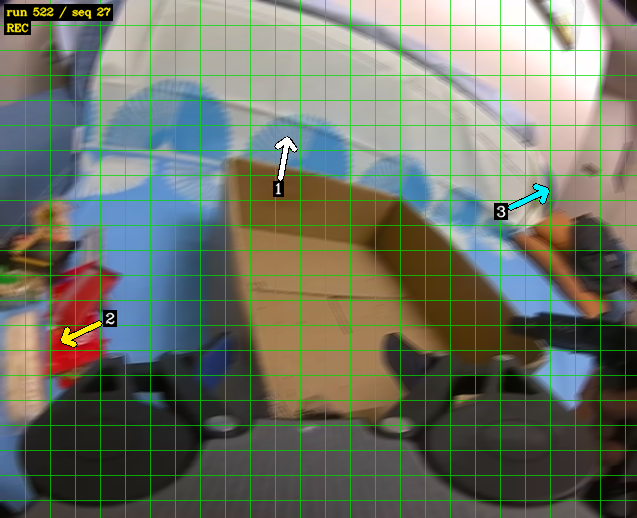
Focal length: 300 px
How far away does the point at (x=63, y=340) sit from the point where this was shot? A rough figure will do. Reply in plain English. 183 mm from the camera.
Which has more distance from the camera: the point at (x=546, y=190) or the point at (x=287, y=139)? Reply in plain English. The point at (x=546, y=190), I'd say.
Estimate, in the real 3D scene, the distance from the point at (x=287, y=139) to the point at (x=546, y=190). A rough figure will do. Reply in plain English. Looks like 1306 mm.
